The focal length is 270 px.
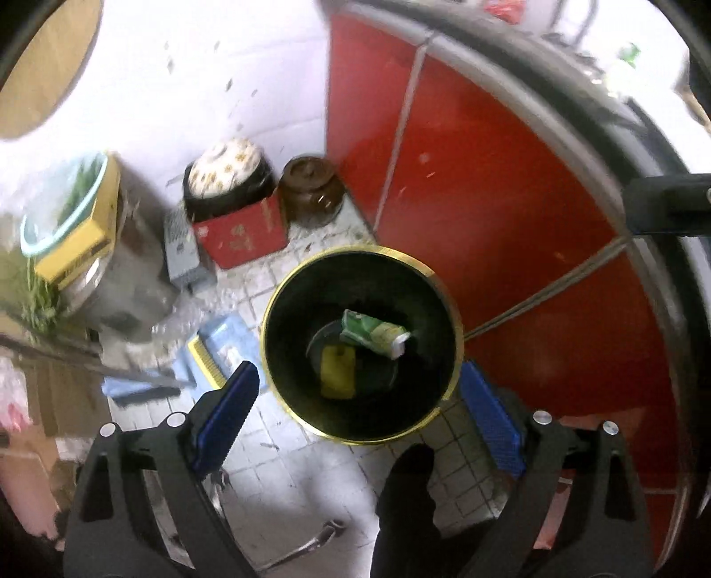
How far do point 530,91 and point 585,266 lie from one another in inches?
7.87

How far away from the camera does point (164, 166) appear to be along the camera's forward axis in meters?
0.609

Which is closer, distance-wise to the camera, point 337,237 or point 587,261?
point 587,261

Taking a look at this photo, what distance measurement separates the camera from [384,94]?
1.436 feet

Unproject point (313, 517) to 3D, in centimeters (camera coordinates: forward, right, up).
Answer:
(57.3, -12.5, -64.9)

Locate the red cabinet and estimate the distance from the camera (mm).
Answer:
[488, 200], 346 mm

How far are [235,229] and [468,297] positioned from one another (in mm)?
601

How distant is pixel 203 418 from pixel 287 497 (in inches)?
30.17

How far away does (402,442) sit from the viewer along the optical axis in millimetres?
683

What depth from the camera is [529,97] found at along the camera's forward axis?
197 millimetres

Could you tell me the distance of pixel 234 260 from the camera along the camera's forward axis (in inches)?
31.65

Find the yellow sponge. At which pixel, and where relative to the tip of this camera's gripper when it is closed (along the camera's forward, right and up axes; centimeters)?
(338, 372), offset (35.6, -3.4, -11.8)

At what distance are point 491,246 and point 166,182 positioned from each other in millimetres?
898

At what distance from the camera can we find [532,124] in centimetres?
21.7

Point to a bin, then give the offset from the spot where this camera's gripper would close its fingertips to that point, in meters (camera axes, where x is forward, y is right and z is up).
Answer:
(285,285), offset (0.189, -0.085, 0.040)

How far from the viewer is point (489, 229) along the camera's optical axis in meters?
0.370

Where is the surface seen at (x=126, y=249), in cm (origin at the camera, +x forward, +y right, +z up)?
(50.2, -58.0, 10.2)

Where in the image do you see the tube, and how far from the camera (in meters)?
(375, 334), 0.464 meters

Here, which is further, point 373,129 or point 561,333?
point 373,129

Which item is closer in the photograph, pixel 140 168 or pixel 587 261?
pixel 587 261

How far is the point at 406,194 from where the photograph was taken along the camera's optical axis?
544 mm
